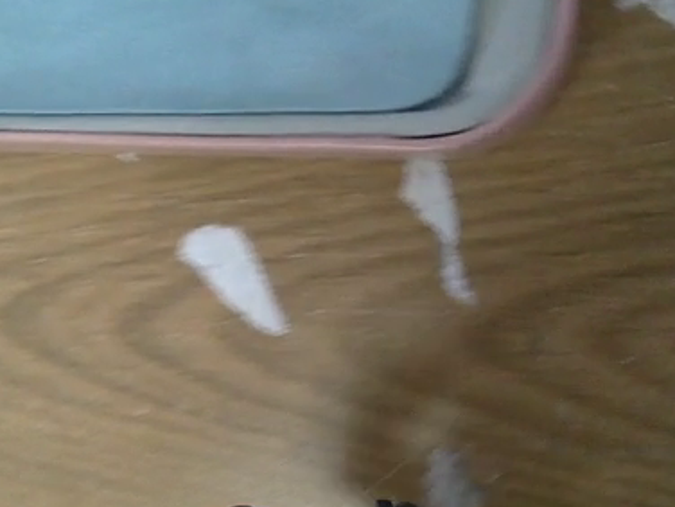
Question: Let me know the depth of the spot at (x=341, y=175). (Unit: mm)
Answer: approximately 102 millimetres

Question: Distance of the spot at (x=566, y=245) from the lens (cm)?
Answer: approximately 9.1 centimetres

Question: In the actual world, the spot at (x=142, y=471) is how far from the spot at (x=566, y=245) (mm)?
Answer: approximately 81 millimetres

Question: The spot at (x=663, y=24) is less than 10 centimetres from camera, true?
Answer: yes

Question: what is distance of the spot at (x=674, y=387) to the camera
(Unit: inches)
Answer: approximately 3.4 inches

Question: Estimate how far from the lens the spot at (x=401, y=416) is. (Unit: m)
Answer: approximately 0.101 metres

